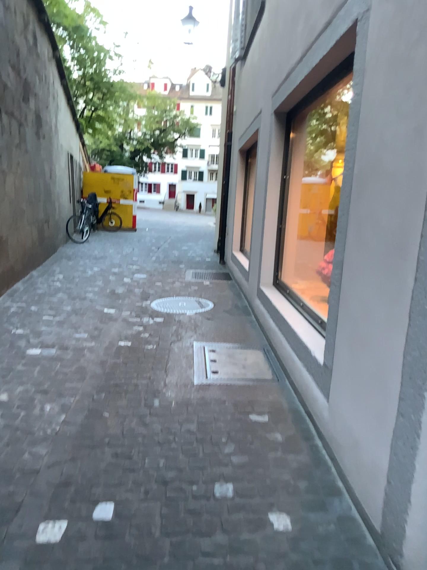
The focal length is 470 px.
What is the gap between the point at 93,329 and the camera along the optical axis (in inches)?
168

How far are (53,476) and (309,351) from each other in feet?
5.20

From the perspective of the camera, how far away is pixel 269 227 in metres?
4.93

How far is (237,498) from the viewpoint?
1.96 meters

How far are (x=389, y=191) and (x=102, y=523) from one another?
165 centimetres

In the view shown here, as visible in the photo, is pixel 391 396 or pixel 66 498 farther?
pixel 66 498

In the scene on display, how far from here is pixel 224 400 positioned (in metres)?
2.88

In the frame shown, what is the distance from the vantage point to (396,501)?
1.56m

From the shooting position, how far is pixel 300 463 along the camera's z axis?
2232 mm

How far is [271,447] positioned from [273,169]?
10.4 ft

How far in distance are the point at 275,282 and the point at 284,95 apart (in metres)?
1.85

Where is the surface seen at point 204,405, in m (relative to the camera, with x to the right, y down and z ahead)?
(-0.05, 0.75, 2.81)

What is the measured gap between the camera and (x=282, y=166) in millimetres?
4668

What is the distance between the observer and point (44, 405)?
2773 mm

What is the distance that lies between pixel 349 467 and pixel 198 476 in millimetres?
659

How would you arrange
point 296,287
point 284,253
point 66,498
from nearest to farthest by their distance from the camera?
point 66,498 < point 296,287 < point 284,253

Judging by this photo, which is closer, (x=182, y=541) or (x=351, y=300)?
(x=182, y=541)

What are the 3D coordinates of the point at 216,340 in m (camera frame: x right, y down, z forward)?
(0.03, 0.53, 4.08)

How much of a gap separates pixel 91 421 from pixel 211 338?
66.2 inches

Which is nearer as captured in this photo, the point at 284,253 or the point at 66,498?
the point at 66,498

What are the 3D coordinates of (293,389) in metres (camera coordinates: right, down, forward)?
(0.53, 0.73, 3.09)

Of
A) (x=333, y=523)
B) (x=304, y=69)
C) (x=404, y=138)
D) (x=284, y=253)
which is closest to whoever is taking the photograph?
(x=404, y=138)

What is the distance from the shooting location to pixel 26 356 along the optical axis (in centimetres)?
351
